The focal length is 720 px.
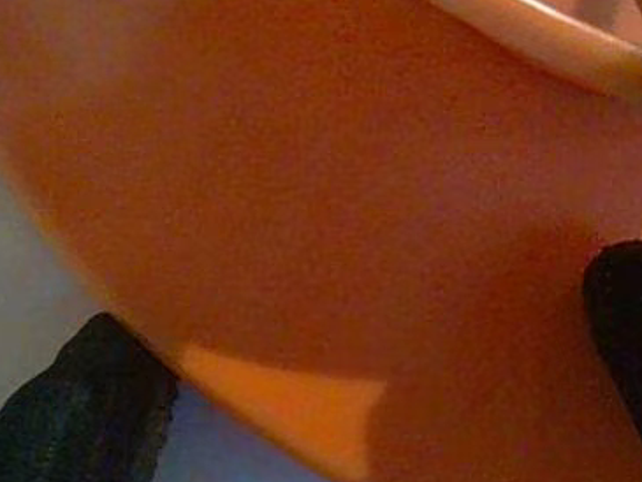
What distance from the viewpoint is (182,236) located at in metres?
0.09

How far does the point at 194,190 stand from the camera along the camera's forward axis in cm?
9.4

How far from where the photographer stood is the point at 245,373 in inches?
3.33

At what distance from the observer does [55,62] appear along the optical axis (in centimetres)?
9.6

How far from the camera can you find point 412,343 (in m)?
0.09

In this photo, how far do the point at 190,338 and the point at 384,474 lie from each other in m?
0.03

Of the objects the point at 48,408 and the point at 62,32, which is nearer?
the point at 48,408

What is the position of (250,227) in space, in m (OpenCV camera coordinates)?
(-0.009, -0.002, 0.095)

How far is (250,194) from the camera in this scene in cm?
9.6

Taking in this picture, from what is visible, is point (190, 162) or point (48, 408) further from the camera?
point (190, 162)

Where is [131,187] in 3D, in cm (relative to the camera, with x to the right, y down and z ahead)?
(-2.4, -0.7, 9.2)

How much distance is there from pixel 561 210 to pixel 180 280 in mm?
56

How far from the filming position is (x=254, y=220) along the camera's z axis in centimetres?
9.5

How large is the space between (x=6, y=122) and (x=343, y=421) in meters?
0.06

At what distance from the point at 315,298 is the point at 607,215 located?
0.05 m

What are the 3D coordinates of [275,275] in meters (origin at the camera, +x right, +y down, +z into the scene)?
(-0.006, 0.005, 0.093)

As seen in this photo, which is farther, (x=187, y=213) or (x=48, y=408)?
(x=187, y=213)

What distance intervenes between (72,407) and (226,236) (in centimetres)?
3.0

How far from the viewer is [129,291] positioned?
0.09 m

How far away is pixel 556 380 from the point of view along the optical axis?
0.309 feet

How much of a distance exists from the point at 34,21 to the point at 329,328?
0.186 feet
